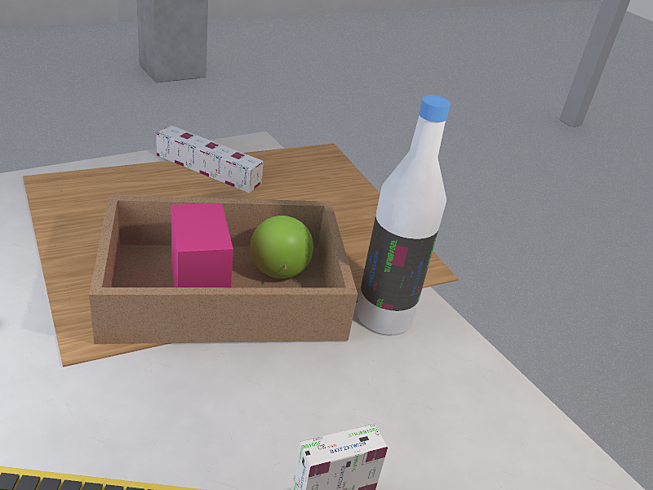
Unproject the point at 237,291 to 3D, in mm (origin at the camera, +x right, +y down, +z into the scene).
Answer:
(-101, 53, 760)

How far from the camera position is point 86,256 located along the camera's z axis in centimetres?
89.2

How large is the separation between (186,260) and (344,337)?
214mm

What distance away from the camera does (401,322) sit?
0.84m

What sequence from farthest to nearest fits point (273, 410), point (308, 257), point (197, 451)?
point (308, 257), point (273, 410), point (197, 451)

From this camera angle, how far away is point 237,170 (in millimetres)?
1058

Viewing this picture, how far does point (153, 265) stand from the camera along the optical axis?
890mm

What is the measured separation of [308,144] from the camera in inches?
105.91

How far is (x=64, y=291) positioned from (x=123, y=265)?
8.4cm

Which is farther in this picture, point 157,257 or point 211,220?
point 157,257

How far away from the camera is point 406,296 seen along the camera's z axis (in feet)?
2.66

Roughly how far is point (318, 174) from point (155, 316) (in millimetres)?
476

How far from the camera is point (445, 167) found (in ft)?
8.81

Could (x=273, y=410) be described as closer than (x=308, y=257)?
Yes

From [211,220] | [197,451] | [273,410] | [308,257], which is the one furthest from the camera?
[308,257]

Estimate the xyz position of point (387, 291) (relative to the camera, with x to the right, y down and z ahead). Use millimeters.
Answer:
(73, 57, 807)

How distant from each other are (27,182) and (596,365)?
152.8 cm

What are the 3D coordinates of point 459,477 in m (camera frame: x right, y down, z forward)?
(0.138, 0.240, 0.690)

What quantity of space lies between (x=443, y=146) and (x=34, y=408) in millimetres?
2359

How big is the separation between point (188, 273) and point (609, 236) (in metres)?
2.02

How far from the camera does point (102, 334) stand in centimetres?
76.2

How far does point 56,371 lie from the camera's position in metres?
0.73

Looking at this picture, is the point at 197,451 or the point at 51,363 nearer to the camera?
the point at 197,451
